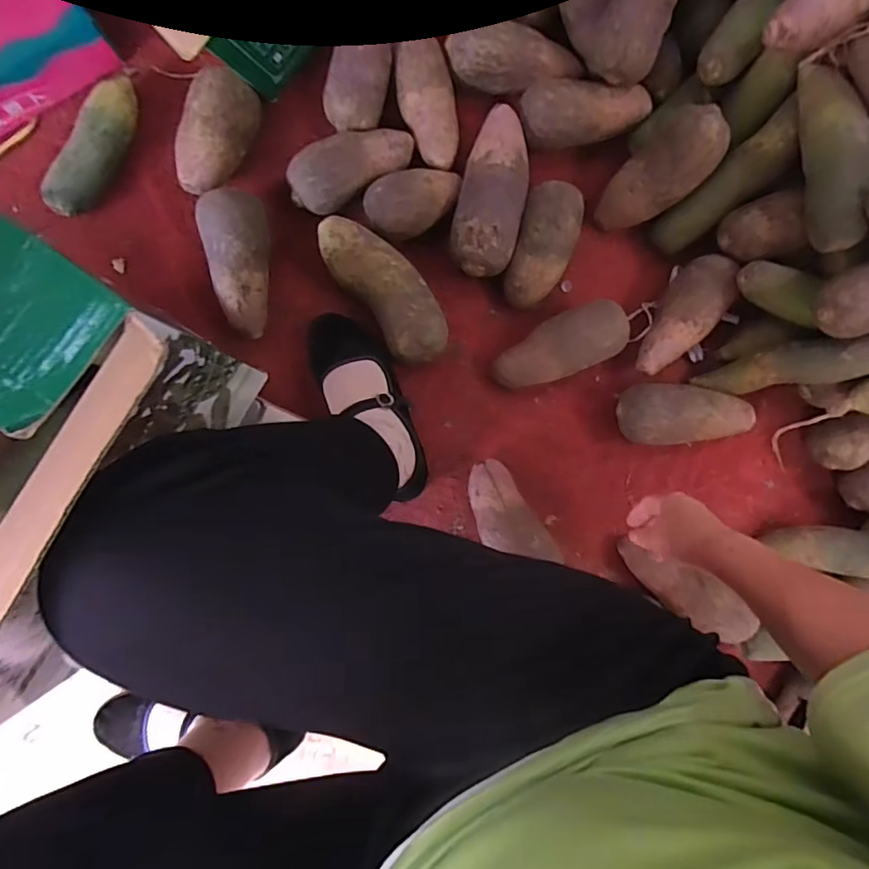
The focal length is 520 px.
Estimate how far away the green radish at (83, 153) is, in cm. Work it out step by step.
Edge pixels: (130, 78), (58, 214)
Physical size ~ 17.9 cm
Size in pixels = sqrt((130 - 58)**2 + (214 - 78)**2) = 154 px
Distance = focal length * physical size / size in pixels = 520 * 17.9 / 154 = 60.4 cm
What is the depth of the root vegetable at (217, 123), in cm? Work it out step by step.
Edge pixels: (231, 69), (197, 196)
Physical size ~ 15.2 cm
Size in pixels = sqrt((231 - 197)**2 + (196 - 69)**2) = 131 px
Distance = focal length * physical size / size in pixels = 520 * 15.2 / 131 = 60.3 cm
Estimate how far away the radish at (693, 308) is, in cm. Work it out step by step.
Edge pixels: (728, 257), (642, 372)
Physical size ~ 17.3 cm
Size in pixels = sqrt((728 - 642)**2 + (372 - 257)**2) = 144 px
Distance = focal length * physical size / size in pixels = 520 * 17.3 / 144 = 62.5 cm
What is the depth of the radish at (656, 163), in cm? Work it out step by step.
Edge pixels: (601, 228), (720, 109)
Physical size ~ 19.5 cm
Size in pixels = sqrt((720 - 601)**2 + (228 - 109)**2) = 168 px
Distance = focal length * physical size / size in pixels = 520 * 19.5 / 168 = 60.4 cm
